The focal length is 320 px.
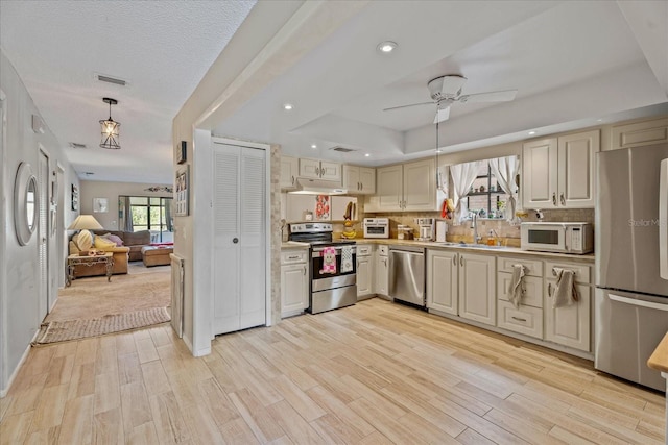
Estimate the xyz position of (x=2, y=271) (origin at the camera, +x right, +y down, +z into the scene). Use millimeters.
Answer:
(-2321, 344, 2223)

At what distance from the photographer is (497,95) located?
2533 mm

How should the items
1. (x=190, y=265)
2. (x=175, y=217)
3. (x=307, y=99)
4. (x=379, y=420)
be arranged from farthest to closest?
(x=175, y=217), (x=190, y=265), (x=307, y=99), (x=379, y=420)

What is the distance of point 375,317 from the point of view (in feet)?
13.2

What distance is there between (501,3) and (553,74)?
68.3 inches

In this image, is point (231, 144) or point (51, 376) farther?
point (231, 144)

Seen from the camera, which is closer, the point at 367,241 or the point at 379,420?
the point at 379,420

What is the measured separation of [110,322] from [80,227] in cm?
352

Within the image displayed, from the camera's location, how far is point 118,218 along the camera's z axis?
31.0 feet

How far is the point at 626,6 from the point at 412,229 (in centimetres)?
385

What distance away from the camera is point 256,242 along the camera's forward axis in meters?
3.65

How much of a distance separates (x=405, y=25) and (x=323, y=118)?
219 cm

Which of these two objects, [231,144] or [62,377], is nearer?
[62,377]

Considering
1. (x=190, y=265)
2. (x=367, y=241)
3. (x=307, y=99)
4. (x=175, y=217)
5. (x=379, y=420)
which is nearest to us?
(x=379, y=420)

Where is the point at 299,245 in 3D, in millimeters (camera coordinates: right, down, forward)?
(-443, 291, 4023)

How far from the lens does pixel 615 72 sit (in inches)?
101

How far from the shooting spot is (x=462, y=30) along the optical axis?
151cm

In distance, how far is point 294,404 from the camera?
216 centimetres

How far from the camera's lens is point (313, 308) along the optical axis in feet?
13.6

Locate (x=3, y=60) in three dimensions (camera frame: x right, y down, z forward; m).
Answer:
(-2.31, -1.13, 2.22)

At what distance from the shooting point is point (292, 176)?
4.36 meters

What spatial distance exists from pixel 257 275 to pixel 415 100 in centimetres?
256

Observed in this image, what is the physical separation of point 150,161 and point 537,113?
20.6 ft
